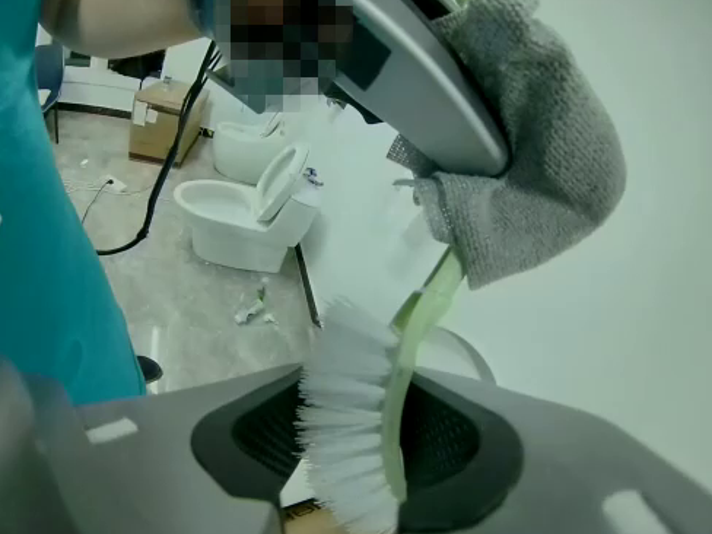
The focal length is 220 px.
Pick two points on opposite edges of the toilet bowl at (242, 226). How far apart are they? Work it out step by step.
Real size ≈ 56.9 cm
Opposite edges: (246, 185), (275, 271)
Apparent size = √((275 - 246)² + (271 - 185)²) = 91 px
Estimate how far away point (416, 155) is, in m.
0.121
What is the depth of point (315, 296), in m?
1.323
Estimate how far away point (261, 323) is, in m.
1.109
